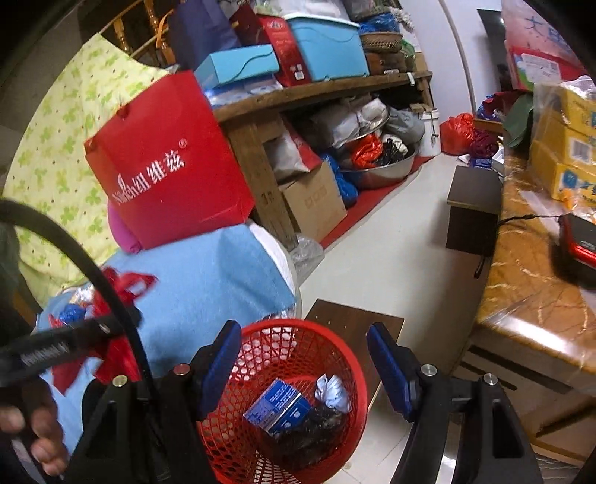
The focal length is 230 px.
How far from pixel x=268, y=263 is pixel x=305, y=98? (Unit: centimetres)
64.6
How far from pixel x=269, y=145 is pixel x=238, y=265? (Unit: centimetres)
54.2
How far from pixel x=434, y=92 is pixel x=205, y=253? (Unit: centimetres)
220.0
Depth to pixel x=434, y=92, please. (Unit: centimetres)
132.3
